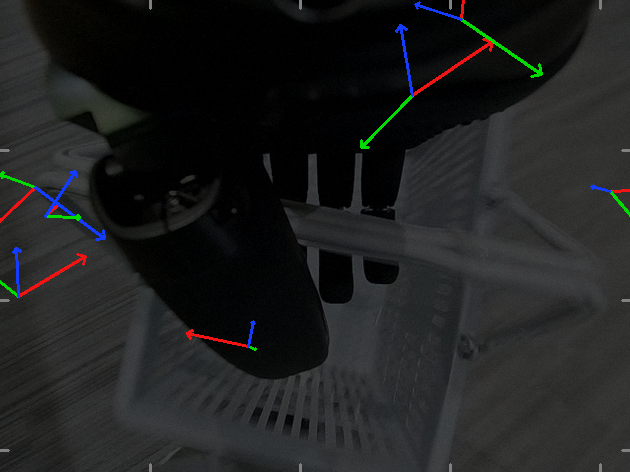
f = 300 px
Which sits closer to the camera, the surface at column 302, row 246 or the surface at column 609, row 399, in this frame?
surface at column 302, row 246

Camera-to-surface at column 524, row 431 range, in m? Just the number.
0.555

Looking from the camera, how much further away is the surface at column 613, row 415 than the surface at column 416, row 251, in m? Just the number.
0.407

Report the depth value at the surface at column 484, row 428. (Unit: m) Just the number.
0.561

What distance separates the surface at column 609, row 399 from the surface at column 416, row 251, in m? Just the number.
0.730

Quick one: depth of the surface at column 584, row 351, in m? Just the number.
0.598

